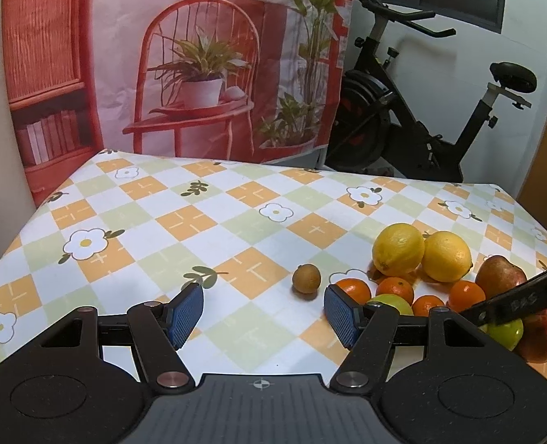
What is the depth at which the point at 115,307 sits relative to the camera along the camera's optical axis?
0.24 m

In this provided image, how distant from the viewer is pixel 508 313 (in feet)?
0.49

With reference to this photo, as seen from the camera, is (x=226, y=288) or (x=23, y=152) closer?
(x=226, y=288)

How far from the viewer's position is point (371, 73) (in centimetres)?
123.8

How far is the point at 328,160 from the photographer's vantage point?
1.55 meters

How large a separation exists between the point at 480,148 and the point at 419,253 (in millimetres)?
1329

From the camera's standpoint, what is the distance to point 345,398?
53 millimetres

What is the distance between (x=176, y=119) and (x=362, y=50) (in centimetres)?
94.4

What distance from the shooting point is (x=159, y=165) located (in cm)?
47.5

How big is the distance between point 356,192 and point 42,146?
26.78 inches

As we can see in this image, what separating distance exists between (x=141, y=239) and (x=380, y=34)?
4.390 feet

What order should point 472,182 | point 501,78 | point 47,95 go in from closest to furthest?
1. point 47,95
2. point 501,78
3. point 472,182

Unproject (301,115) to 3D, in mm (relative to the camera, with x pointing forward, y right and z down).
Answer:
(1190, 116, -434)

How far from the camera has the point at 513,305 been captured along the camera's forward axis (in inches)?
5.68

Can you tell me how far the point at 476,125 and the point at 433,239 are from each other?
1016mm

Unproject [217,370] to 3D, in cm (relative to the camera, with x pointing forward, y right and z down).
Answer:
(21.2, -4.2, 11.4)

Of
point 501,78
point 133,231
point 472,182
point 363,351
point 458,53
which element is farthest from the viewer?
point 472,182

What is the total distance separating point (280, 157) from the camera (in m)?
1.22

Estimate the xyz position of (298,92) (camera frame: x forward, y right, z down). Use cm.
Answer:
(111.1, 10.2, -50.4)

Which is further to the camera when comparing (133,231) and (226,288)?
(133,231)

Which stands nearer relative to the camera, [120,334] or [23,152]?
[120,334]

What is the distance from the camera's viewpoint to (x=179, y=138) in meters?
0.85

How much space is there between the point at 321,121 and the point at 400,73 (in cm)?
58.2
